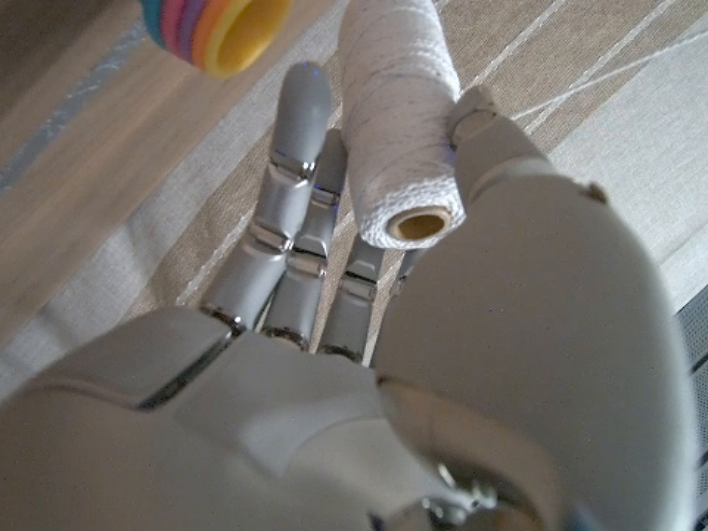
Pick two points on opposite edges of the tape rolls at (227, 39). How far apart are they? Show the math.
True span ≈ 5.2 cm
Endpoints: (152, 39), (273, 39)
Span in the image = 273 - 152 = 121 px
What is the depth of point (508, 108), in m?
0.495
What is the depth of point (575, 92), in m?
0.510
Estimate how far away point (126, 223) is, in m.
0.429
